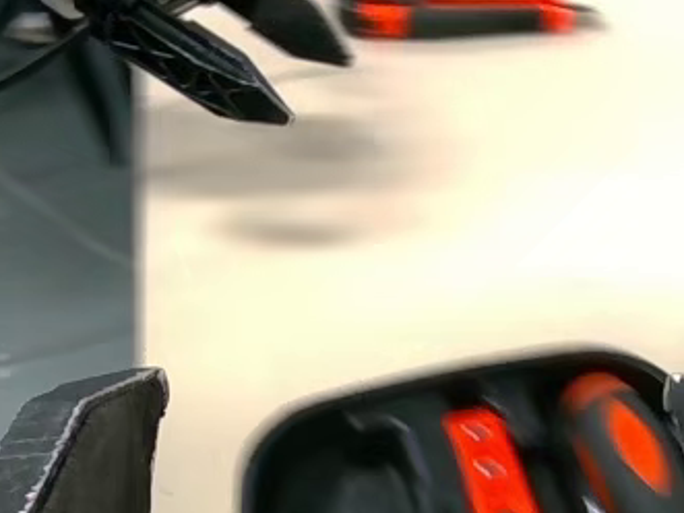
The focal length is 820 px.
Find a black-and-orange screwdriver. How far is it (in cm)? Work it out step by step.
Location: (377, 13)
Opposite edges: (339, 15), (598, 15)
Size in the image = 598 − 339 = 259 px
Real size ≈ 15.2 cm
Depth = focal length × real size ÷ size in the image = 820 × 15.2 ÷ 259 = 48.1 cm
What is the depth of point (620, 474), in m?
0.228
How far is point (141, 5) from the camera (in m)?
0.334
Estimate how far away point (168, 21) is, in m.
0.337
